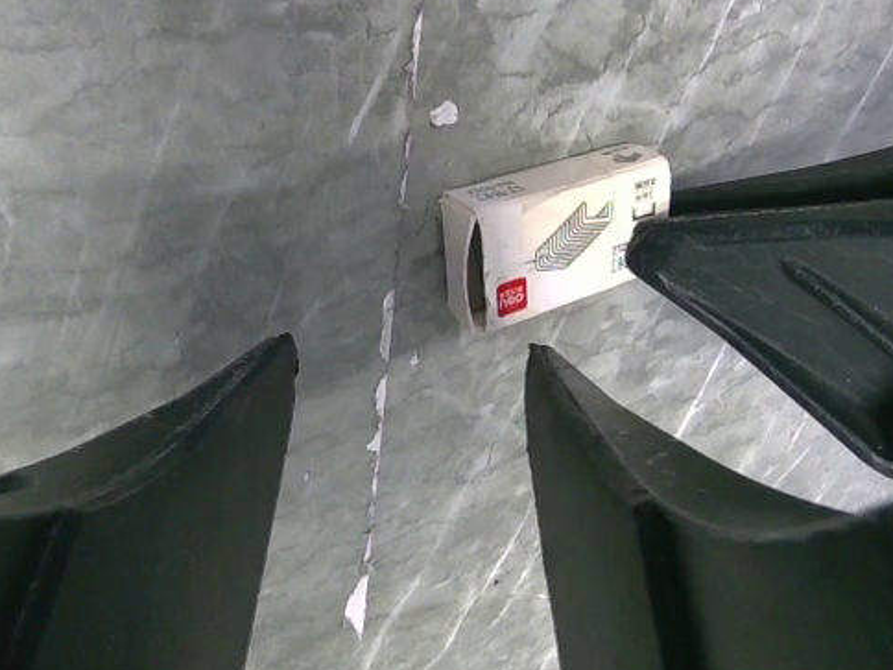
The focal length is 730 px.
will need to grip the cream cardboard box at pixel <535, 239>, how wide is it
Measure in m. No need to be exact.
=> approx. 0.03 m
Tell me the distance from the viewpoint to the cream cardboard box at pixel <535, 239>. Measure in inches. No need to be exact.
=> approx. 6 in
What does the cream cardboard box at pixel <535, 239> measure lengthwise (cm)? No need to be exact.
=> approx. 6 cm
